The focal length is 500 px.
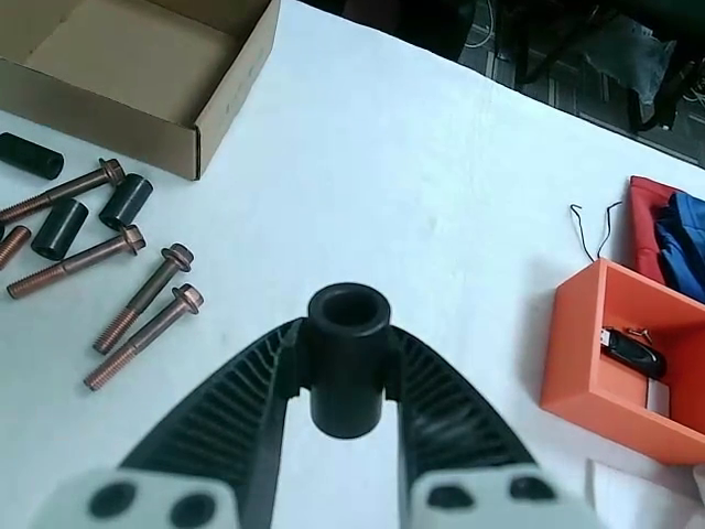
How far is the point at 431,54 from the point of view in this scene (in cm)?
47.6

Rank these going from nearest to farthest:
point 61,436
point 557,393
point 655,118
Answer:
point 61,436 → point 557,393 → point 655,118

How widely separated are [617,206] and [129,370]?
0.410 metres

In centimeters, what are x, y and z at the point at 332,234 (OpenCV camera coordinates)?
(-2.1, -2.2, 34.9)

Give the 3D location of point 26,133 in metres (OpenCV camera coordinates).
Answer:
(-0.220, -0.086, 0.326)

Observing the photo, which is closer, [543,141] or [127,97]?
[127,97]

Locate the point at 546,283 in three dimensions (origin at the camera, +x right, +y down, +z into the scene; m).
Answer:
(0.143, 0.015, 0.383)

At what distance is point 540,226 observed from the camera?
0.410 meters

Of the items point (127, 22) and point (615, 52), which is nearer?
point (127, 22)

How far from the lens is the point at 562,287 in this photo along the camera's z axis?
0.375m

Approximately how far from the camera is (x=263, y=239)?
332 millimetres

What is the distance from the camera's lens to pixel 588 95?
168.4cm

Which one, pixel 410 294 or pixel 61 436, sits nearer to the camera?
pixel 61 436

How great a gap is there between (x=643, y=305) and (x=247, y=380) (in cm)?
33.8

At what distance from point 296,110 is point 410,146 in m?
0.097

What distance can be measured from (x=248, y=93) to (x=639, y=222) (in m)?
0.338

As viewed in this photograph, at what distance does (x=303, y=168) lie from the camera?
14.63 inches

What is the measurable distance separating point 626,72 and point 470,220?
169.0 centimetres

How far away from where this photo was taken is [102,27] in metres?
0.384

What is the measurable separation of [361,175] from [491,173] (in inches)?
4.65

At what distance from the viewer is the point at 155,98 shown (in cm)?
36.5

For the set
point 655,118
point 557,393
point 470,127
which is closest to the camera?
point 557,393

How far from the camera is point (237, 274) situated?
0.315 metres
